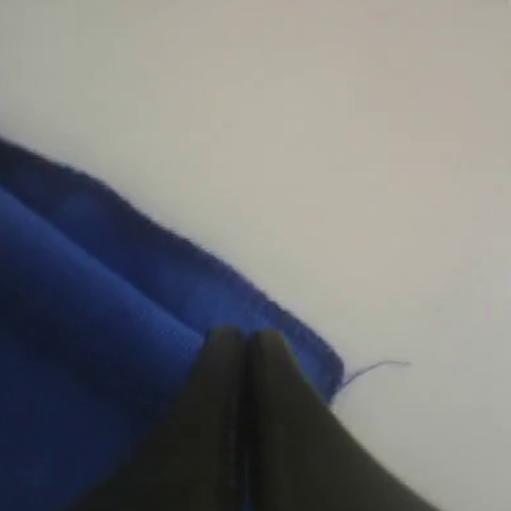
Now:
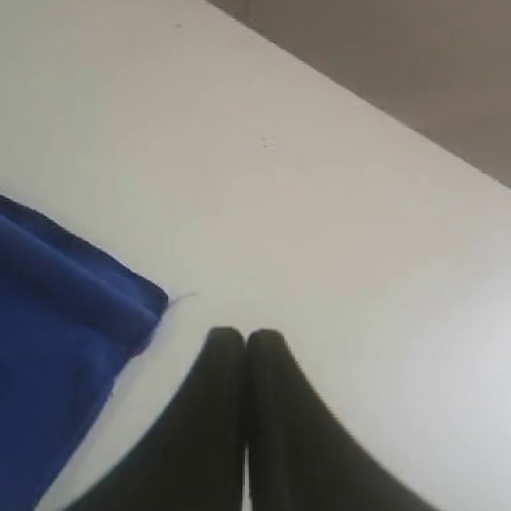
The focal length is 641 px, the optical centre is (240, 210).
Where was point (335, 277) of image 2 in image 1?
out of view
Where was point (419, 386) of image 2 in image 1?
out of view
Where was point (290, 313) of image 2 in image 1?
out of view
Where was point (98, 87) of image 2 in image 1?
out of view
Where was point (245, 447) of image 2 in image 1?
on the gripper
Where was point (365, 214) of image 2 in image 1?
out of view
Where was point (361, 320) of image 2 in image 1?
out of view
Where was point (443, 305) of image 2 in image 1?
out of view
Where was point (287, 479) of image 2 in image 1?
on the gripper
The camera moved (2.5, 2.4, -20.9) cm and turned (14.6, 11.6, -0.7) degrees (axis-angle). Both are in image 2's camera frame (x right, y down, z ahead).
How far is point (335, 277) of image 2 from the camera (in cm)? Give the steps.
Same point in image 1: out of view, so can't triangulate
Depth by eye ≈ 43.5 cm
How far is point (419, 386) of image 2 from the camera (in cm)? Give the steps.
Same point in image 1: out of view, so can't triangulate
Depth by eye ≈ 41.5 cm
